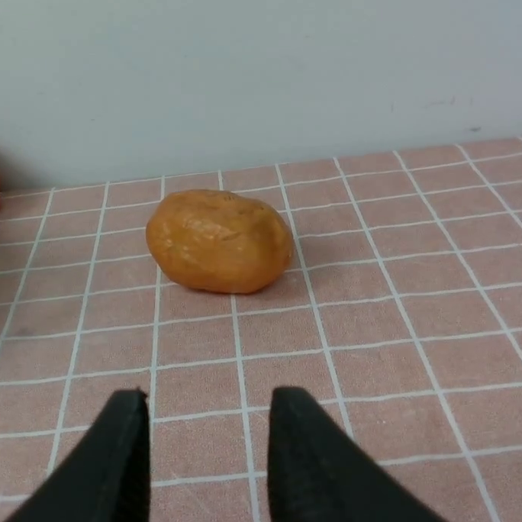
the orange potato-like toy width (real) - 6cm
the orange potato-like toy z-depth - 41cm
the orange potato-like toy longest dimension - 9cm
